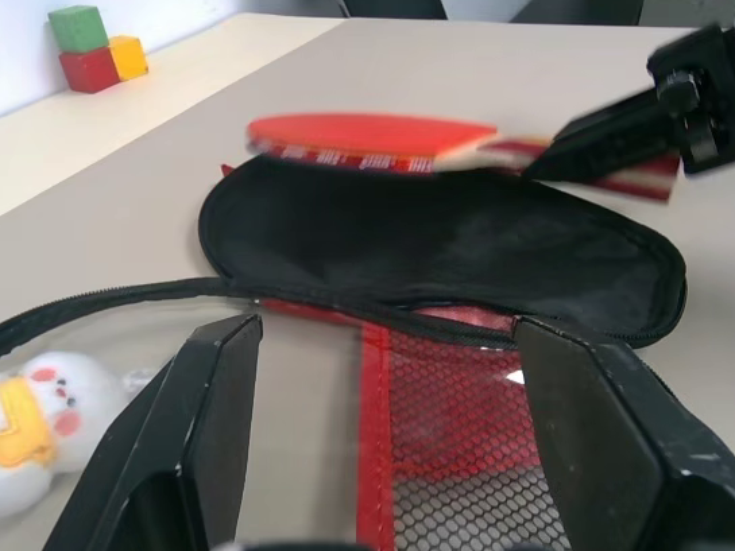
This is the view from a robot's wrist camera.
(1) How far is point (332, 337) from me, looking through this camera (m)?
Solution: Approximately 0.250m.
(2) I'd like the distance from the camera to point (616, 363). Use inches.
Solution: Approximately 3.0in.
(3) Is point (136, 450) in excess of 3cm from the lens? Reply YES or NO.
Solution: YES.
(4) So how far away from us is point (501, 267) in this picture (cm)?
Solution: Approximately 27.3cm.
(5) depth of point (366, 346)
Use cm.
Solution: Approximately 22.9cm.
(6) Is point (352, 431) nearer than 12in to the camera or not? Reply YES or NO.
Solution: YES.
